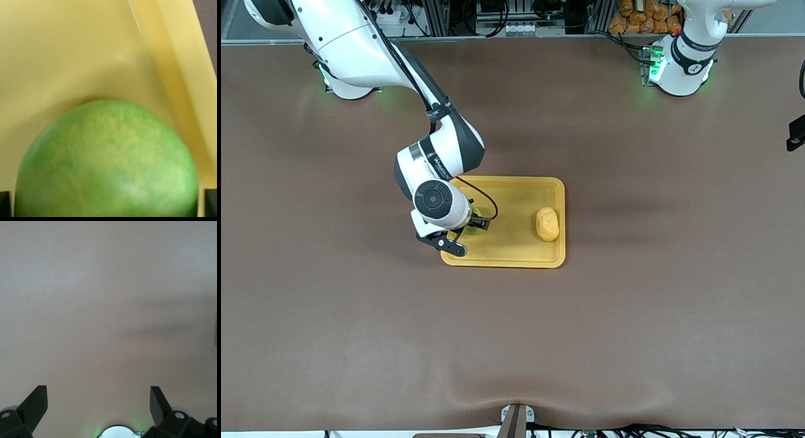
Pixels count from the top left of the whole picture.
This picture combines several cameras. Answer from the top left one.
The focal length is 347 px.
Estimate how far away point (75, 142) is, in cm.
13.7
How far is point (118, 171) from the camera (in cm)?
12.9
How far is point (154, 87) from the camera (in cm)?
18.1
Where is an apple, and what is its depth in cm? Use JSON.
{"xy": [107, 192], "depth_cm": 12.7}
